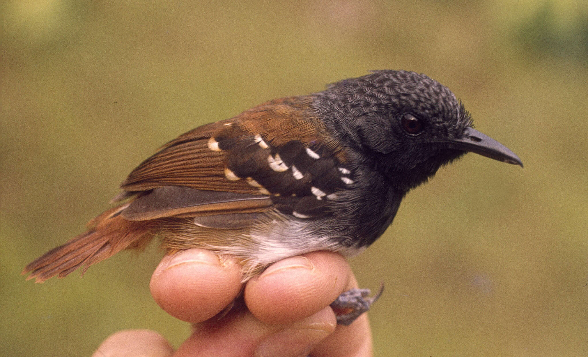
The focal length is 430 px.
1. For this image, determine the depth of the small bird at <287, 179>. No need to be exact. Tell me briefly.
About 107 mm.
